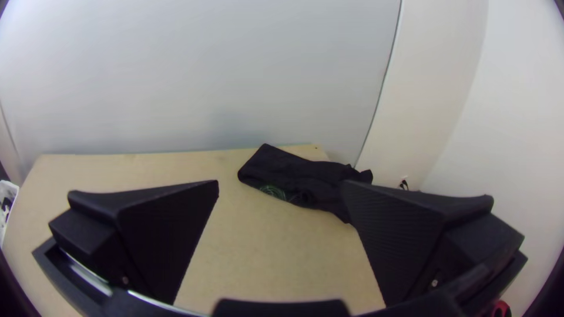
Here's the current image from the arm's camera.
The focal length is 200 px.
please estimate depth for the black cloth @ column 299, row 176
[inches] I'd say 18.4 in.
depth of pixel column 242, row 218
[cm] About 40.0 cm.
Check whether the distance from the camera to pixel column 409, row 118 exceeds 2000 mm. no
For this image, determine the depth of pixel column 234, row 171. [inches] About 20.2 in from the camera.
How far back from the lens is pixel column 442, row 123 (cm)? Somewhere near 95.8 cm.
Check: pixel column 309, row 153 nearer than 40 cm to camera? no
